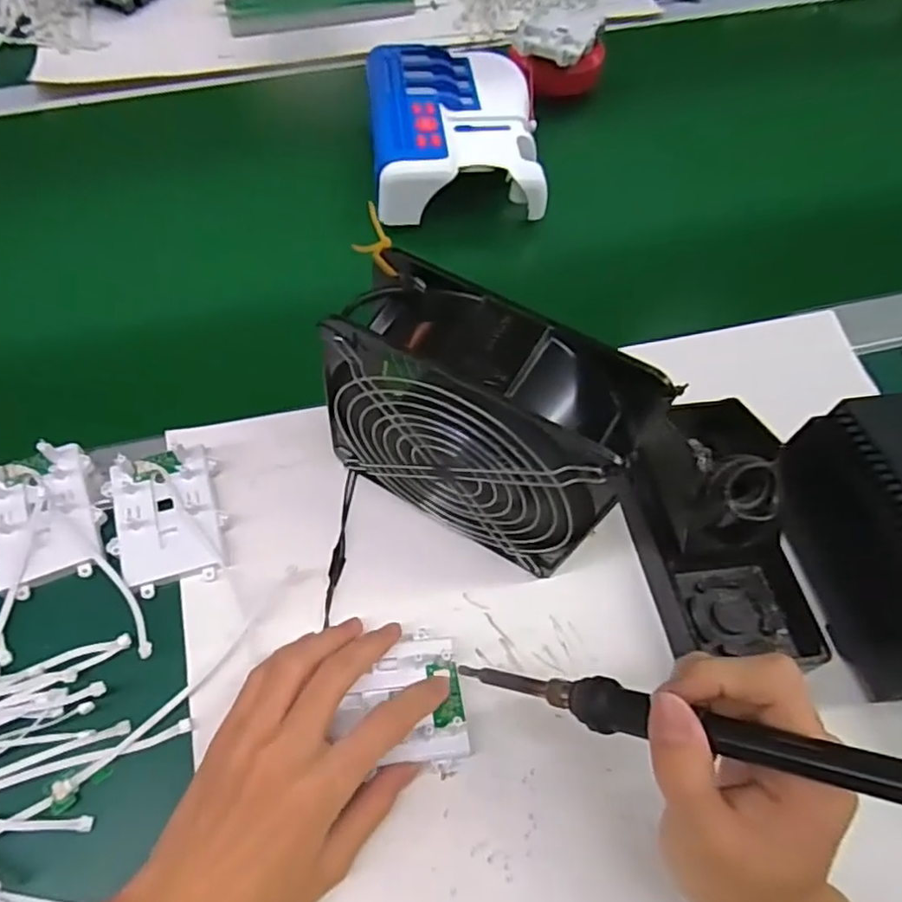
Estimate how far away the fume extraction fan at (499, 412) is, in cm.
33.0
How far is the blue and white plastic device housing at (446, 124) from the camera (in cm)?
53.3
